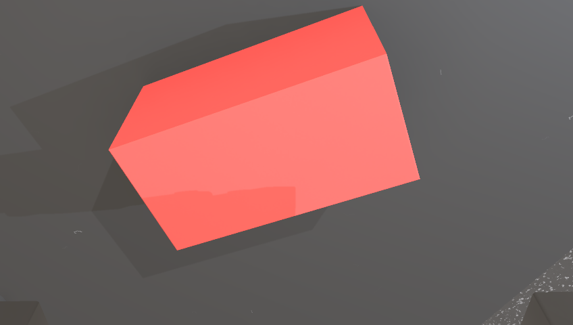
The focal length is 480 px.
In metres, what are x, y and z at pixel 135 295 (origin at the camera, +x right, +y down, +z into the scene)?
(-0.078, 0.069, 0.250)

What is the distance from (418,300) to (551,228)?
0.074 meters

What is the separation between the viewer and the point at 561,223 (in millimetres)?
227

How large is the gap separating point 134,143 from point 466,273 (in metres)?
0.179

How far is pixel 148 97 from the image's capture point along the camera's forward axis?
173 millimetres

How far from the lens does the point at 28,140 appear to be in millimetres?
198

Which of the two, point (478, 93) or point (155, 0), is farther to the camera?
point (478, 93)

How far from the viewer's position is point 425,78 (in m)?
0.185

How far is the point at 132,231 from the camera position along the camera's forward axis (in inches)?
8.91

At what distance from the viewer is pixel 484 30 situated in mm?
175

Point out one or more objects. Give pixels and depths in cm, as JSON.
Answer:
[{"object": "block", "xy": [267, 133], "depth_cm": 14.4}]

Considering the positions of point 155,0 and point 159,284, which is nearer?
point 155,0

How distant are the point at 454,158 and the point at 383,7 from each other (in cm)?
7.4

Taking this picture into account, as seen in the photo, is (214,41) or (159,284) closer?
(214,41)

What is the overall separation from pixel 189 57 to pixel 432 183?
0.116 meters

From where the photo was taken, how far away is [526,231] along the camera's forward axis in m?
0.229

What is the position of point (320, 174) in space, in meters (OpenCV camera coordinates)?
(0.011, 0.004, 0.153)

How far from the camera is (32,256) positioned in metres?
0.234
